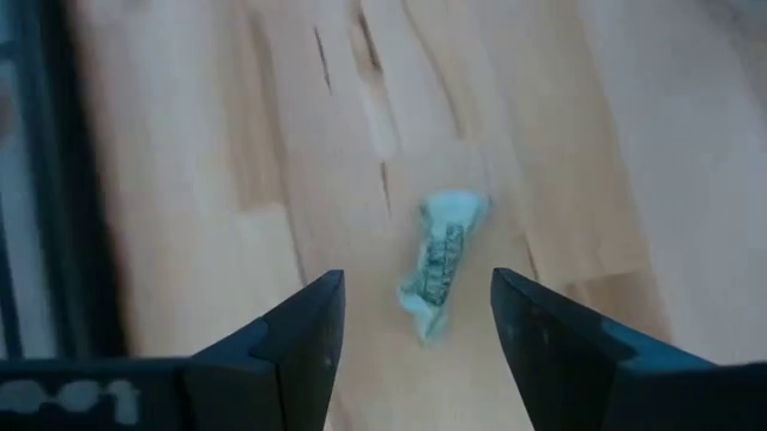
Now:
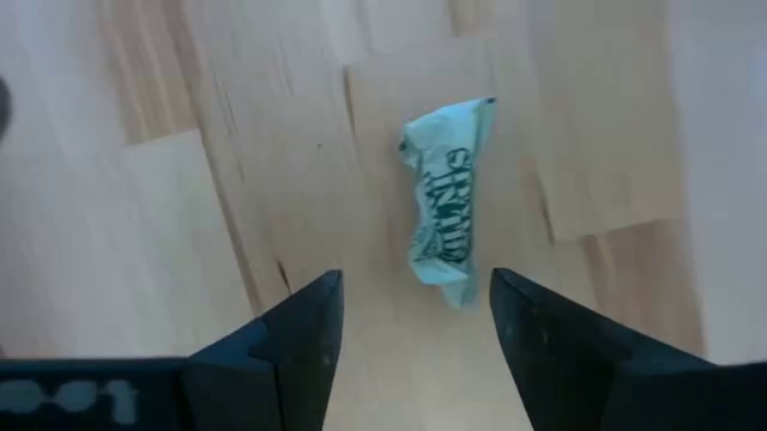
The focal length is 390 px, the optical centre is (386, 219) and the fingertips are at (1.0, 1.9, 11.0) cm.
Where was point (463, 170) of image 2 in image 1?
[453, 241]
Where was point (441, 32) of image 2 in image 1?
[449, 138]
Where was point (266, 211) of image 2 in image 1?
[327, 263]
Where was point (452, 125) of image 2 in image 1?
[453, 206]
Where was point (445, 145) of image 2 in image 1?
[447, 220]
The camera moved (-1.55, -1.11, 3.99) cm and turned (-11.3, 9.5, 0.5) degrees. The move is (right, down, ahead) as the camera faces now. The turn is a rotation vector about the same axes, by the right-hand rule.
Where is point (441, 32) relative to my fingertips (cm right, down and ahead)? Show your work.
In image 1: (449, 138)
Lens distortion: small
Corrected for the turn = (449, 138) rotated by (11.3, -9.5, -0.5) degrees = (384, 54)
Parallax in x = 384 - 441 = -57 px
Pixels from centre = 384 - 386 = -2 px
Depth = (focal length * move right - pixels from centre * move ahead) / parallax = (390 * (-1.55) - (-2) * 3.99) / (-57) = (-604.5 - (-7.98)) / (-57) = -596.52 / (-57) = 10.5 cm
Right of the camera = (x - centre x) * depth / focal length = (441 - 386) * 10.5 / 390 = 1.5 cm
Down from the camera = (y - centre y) * depth / focal length = (32 - 219) * 10.5 / 390 = -5.0 cm
Offset = (right, down, depth) - fingertips = (1.5, -5.0, 10.5) - (1.0, 1.9, 11.0) = (0.5, -6.9, -0.5) cm
Between the fingers? no
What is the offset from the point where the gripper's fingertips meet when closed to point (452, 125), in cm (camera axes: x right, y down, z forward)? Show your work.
In image 1: (453, 206)
Lens distortion: small
Corrected for the turn = (453, 206) rotated by (11.3, -9.5, -0.5) degrees = (388, 128)
Parallax in x = 388 - 452 = -64 px
Pixels from centre = 388 - 386 = 2 px
Depth = (focal length * move right - pixels from centre * move ahead) / parallax = (390 * (-1.55) - 2 * 3.99) / (-64) = (-604.5 - 7.98) / (-64) = -612.48 / (-64) = 9.6 cm
Right of the camera = (x - centre x) * depth / focal length = (452 - 386) * 9.6 / 390 = 1.6 cm
Down from the camera = (y - centre y) * depth / focal length = (125 - 219) * 9.6 / 390 = -2.3 cm
Offset = (right, down, depth) - fingertips = (1.6, -2.3, 9.6) - (1.0, 1.9, 11.0) = (0.6, -4.2, -1.4) cm
Between the fingers? no
